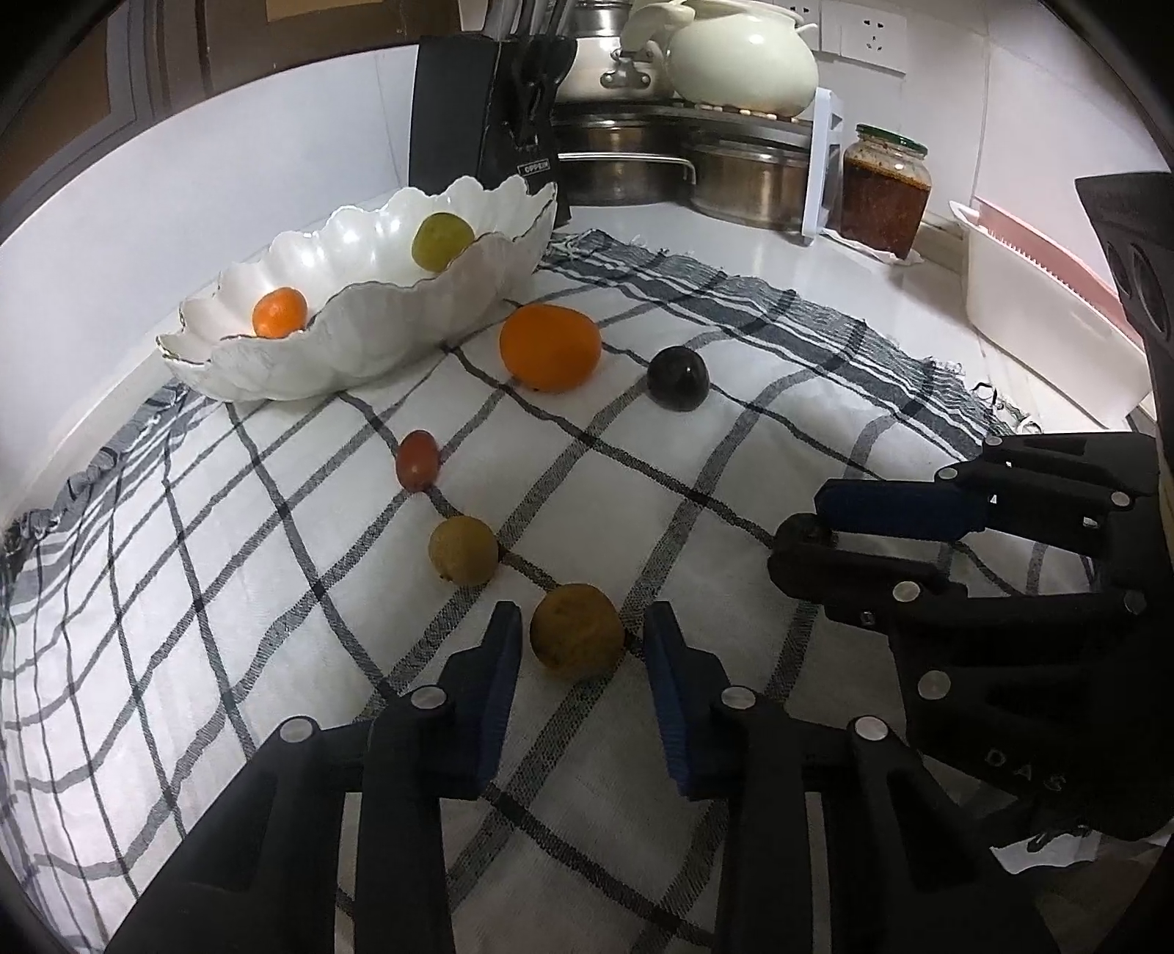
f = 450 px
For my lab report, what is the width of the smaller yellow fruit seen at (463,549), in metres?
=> 0.023 metres
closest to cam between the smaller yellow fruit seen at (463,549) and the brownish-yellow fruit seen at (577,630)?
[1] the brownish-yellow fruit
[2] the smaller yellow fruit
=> [1]
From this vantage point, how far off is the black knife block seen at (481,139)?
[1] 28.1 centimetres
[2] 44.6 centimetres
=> [1]
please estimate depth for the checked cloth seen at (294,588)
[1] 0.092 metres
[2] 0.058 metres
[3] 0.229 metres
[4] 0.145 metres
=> [4]
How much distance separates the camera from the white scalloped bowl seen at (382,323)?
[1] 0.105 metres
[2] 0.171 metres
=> [2]
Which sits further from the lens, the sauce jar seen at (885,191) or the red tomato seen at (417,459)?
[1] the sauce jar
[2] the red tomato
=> [1]
